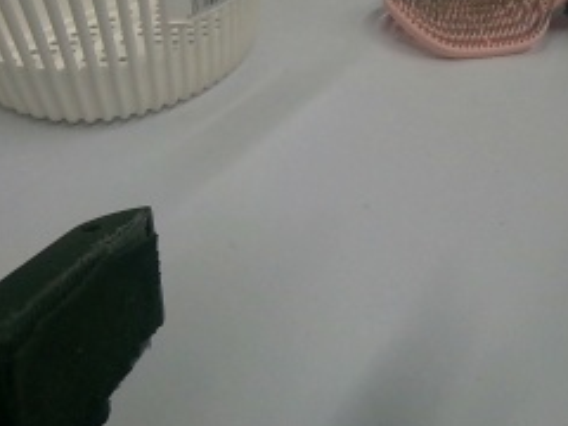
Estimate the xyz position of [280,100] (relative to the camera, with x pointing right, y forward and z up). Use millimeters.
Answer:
(-1, 271, 59)

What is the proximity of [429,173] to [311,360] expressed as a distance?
0.110m

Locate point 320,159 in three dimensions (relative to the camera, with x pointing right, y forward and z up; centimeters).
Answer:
(1.8, 24.2, 2.5)

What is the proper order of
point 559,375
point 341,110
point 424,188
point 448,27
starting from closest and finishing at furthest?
point 559,375, point 424,188, point 341,110, point 448,27

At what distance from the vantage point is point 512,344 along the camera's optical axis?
178mm

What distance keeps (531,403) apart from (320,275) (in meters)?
0.086

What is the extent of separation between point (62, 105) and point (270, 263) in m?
0.121

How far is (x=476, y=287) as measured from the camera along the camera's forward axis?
195 mm

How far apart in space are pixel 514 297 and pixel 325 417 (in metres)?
0.088

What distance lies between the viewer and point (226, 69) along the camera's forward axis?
271mm

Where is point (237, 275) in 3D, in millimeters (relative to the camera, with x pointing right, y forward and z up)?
(-16, 198, -23)

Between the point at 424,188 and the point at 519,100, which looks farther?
the point at 519,100

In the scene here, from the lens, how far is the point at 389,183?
23.3cm

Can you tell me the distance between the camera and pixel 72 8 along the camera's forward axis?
0.206 meters

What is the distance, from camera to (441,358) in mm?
175

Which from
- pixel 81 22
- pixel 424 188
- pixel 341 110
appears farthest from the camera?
pixel 341 110

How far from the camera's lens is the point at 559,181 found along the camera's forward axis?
237 mm

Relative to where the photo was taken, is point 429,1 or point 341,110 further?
point 429,1

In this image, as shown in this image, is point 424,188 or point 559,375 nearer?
point 559,375

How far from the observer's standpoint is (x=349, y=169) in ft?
0.780

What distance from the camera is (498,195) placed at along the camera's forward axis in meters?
0.229

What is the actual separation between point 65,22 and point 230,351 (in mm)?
142

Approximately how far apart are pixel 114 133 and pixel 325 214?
107mm
